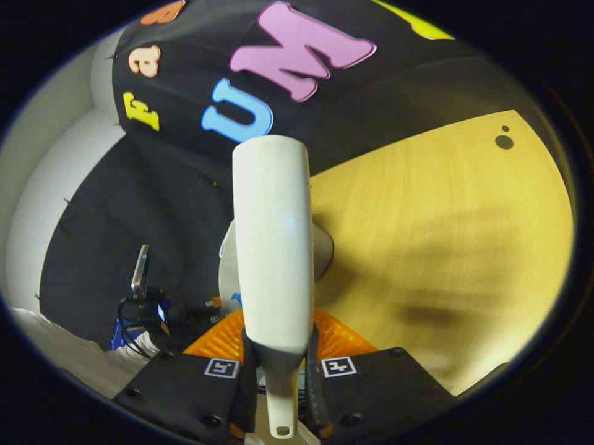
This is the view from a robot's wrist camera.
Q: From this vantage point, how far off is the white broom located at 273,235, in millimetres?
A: About 89 mm.
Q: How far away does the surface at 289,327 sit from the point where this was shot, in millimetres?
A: About 88 mm.
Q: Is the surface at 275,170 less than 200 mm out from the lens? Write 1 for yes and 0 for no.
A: 1
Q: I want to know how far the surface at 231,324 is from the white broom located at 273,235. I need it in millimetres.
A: About 72 mm.
